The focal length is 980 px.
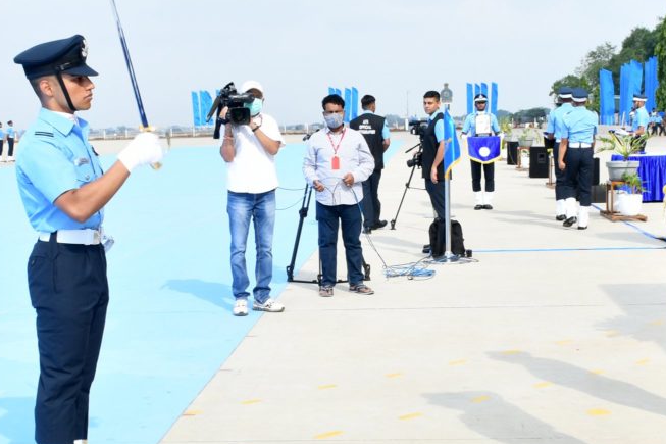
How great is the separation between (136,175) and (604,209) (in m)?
19.0

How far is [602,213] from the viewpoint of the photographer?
49.9 ft

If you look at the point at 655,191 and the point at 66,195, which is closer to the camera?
the point at 66,195

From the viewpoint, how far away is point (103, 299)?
14.1 ft

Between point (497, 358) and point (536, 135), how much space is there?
2547cm

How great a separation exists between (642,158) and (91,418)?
512 inches

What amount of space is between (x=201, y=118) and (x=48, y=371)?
190 ft

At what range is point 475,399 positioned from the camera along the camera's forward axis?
5.72m

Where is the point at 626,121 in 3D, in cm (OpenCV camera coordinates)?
(1071, -365, 3501)

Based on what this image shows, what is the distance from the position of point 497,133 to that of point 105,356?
38.3ft

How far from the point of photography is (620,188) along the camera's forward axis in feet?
47.9

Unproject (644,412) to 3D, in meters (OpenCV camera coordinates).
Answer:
(1.73, 1.06, 5.33)

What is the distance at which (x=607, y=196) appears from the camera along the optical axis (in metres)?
15.6

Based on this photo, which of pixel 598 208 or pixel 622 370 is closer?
pixel 622 370

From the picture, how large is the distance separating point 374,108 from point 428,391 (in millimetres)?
8755

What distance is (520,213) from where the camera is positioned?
1606cm

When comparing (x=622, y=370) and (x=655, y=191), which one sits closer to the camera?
(x=622, y=370)

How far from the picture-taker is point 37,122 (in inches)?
161

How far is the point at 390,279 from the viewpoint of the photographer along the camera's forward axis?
33.1ft

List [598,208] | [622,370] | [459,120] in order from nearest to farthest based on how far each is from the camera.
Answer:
1. [622,370]
2. [598,208]
3. [459,120]

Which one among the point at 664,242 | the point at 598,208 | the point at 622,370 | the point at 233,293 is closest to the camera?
the point at 622,370

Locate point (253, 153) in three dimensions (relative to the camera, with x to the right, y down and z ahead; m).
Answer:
(-0.67, -0.58, 8.34)

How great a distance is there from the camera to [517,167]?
1115 inches
